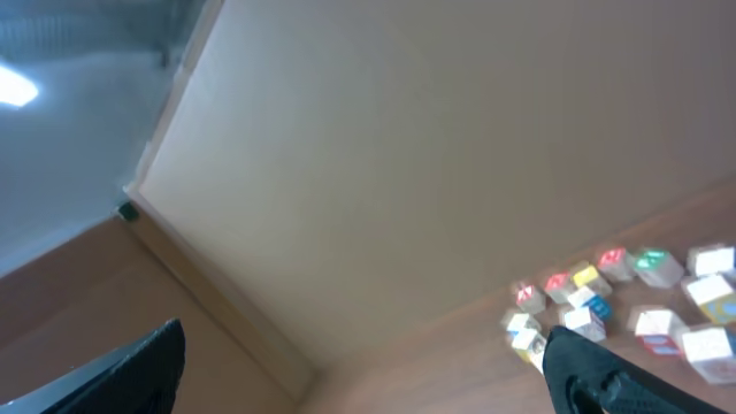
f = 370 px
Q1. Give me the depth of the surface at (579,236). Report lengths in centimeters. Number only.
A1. 60.8

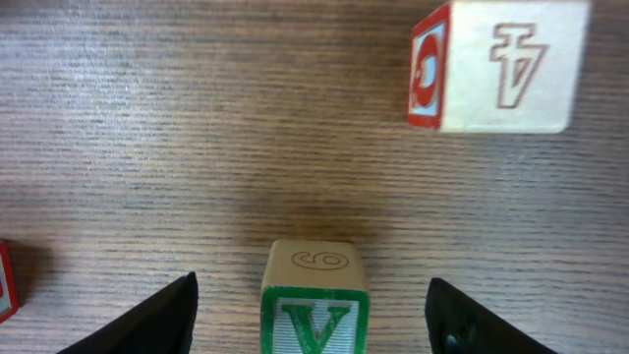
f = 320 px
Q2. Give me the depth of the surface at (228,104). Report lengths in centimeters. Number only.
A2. 10.4

